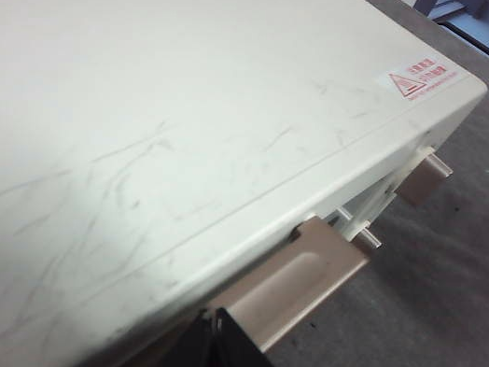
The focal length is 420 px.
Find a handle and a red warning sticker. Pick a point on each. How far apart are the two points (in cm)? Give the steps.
Handle: pixel (300, 280), depth: about 14.6 cm
Red warning sticker: pixel (419, 79), depth: about 21.5 cm
Difference across the image: about 11.7 cm
Depth difference = 21.5 - 14.6 = 6.9 cm
Total distance = sqrt(difference across the image^2 + depth difference^2) = sqrt(11.7^2 + 6.9^2) = 13.6 cm
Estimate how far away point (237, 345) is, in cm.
9.5
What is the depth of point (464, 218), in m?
0.475
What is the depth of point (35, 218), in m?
0.124
